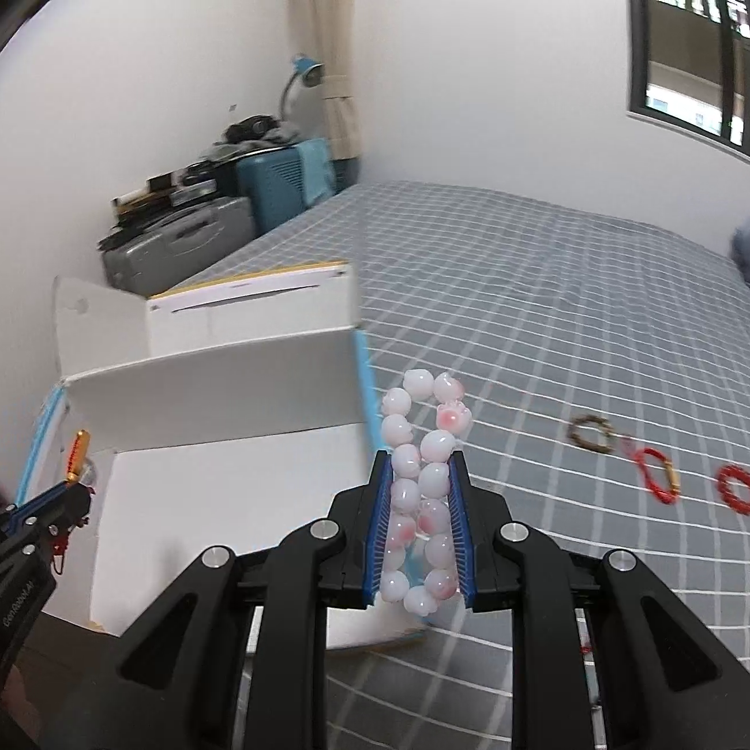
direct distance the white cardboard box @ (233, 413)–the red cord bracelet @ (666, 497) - 450 millimetres
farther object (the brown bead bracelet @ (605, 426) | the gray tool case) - the gray tool case
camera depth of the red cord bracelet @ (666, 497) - 290 millimetres
